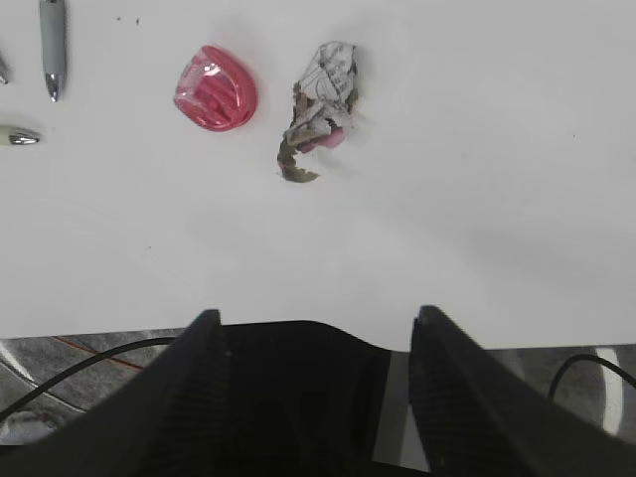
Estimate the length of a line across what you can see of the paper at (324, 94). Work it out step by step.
Real size ≈ 7.0 cm
Endpoints: (304, 182), (337, 42)
Size in pixels = √((337 − 304)² + (182 − 42)²) = 144 px
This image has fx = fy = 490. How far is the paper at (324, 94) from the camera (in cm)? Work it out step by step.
Depth = focal length × real size ÷ size in pixels = 490 × 7.0 ÷ 144 = 23.8 cm
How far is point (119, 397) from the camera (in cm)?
8.0
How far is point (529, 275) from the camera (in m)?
0.261
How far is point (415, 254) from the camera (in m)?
0.272
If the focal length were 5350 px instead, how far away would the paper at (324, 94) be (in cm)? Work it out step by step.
Depth = focal length × real size ÷ size in pixels = 5350 × 7.0 ÷ 144 = 260.1 cm
